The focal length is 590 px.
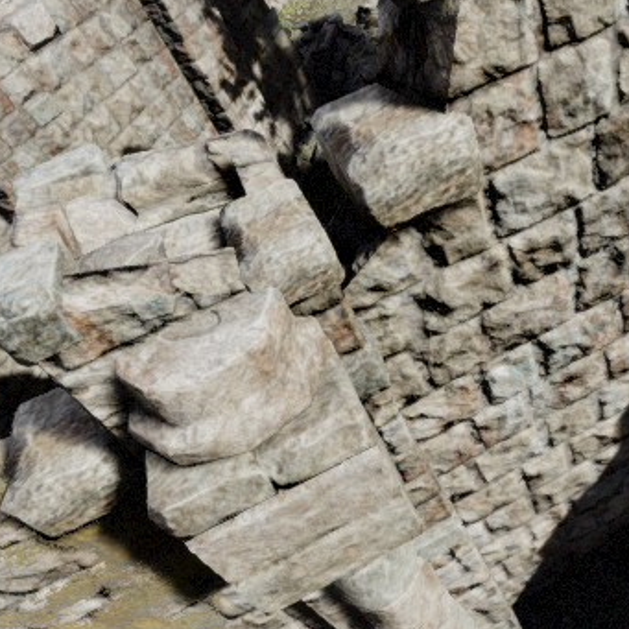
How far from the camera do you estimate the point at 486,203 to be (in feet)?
10.3

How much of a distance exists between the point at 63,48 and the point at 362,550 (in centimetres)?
784

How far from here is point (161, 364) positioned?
2.60 metres

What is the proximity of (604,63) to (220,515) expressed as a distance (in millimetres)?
2898

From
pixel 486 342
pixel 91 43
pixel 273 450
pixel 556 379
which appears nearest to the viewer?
pixel 273 450

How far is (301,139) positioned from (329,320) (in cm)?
1139

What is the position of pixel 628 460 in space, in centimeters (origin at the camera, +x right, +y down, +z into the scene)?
(301, 139, 535)

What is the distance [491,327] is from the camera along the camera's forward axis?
147 inches

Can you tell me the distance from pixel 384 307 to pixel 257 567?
150 cm

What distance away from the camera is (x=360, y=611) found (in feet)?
14.6

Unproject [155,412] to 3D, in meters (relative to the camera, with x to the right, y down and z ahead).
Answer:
(-0.65, 0.41, 2.66)

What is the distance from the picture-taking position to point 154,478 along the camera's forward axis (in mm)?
2792

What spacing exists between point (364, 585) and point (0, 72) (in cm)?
670

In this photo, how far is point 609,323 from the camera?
406cm

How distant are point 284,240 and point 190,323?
555mm

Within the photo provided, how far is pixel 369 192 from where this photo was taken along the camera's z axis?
2795 mm

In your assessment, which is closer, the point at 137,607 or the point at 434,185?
the point at 434,185

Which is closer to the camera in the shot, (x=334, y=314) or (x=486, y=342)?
(x=334, y=314)

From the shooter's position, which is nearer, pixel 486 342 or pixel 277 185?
pixel 277 185

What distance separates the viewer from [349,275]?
3.24m

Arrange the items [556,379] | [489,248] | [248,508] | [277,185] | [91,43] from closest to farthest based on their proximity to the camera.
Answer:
[248,508], [277,185], [489,248], [556,379], [91,43]

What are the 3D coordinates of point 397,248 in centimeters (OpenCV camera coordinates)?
(47, -36, 316)

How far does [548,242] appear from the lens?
3.43 metres
